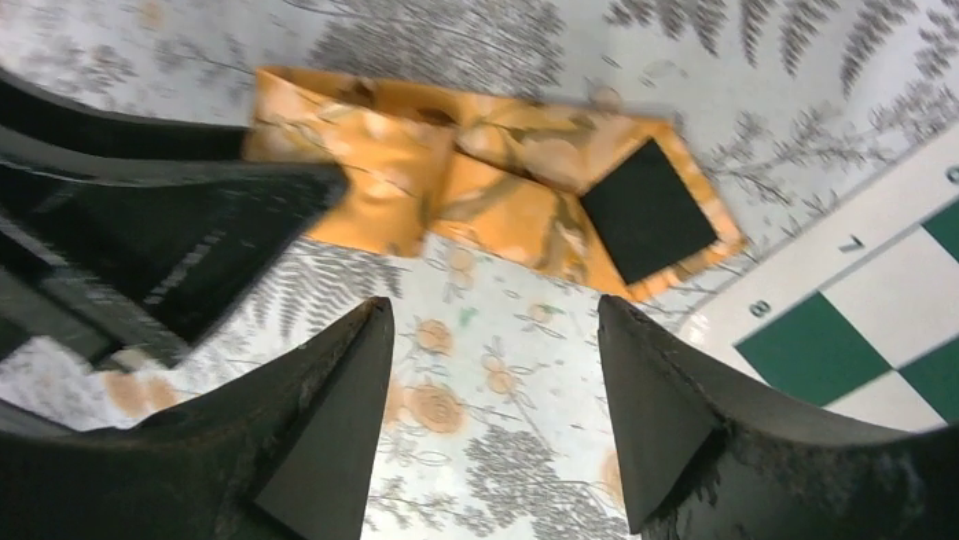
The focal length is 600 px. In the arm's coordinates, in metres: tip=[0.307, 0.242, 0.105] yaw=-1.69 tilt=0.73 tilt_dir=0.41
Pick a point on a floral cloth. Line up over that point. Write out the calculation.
Floral cloth: at (485, 195)
Going straight down, the gripper lands at: (596, 228)
Error right in the picture ≈ -0.045 m
Error up in the picture ≈ 0.011 m
Picture right, in the arm's axes = (cos(yaw), sin(yaw)) = (cos(-1.69), sin(-1.69)) = (-0.119, -0.993)
Picture up, in the arm's axes = (-sin(yaw), cos(yaw)) = (0.993, -0.119)
Move = error right × picture right + error up × picture up = -0.045 × (-0.119, -0.993) + 0.011 × (0.993, -0.119) = (0.016, 0.043) m
Target = tip + move = (0.307, 0.242) + (0.016, 0.043) = (0.323, 0.285) m
Length of the move = √(0.016² + 0.043²) = 0.046 m
Lined up already (within 0.02 m)? 0.046 ≥ 0.02, so no
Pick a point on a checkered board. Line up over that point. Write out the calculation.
Checkered board: at (897, 319)
Going straight down, the gripper lands at: (596, 228)
Error right in the picture ≈ 0.104 m
Error up in the picture ≈ -0.024 m
Picture right, in the arm's axes = (cos(yaw), sin(yaw)) = (cos(-1.69), sin(-1.69)) = (-0.119, -0.993)
Picture up, in the arm's axes = (-sin(yaw), cos(yaw)) = (0.993, -0.119)
Move = error right × picture right + error up × picture up = 0.104 × (-0.119, -0.993) + (-0.024) × (0.993, -0.119) = (-0.036, -0.100) m
Target = tip + move = (0.307, 0.242) + (-0.036, -0.100) = (0.271, 0.142) m
Length of the move = √((-0.036)² + (-0.100)²) = 0.106 m
Lined up already (within 0.02 m)? 0.106 ≥ 0.02, so no
